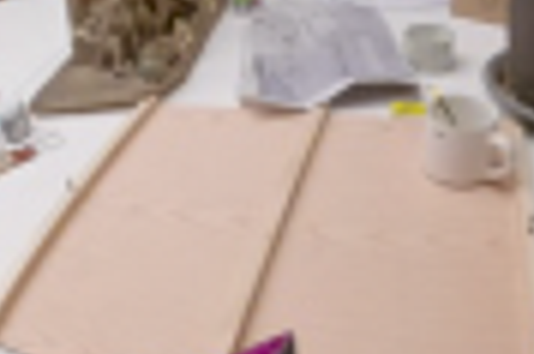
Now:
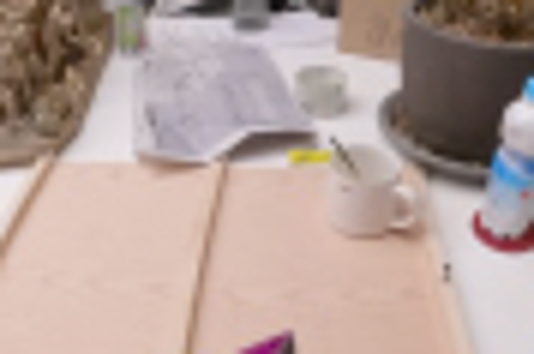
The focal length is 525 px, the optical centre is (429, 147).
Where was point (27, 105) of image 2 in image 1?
[133, 51]
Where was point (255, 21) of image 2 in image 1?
out of view
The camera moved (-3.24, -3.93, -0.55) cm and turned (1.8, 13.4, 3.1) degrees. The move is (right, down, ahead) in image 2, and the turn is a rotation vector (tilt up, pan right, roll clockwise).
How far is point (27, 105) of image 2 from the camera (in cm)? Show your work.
Match in image 1: (133, 51)
Lens distortion: too large to triangulate
Depth by eye ~ 64.6 cm
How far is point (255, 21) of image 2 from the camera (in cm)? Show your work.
Match in image 1: out of view, so can't triangulate
Depth by eye ~ 111.1 cm
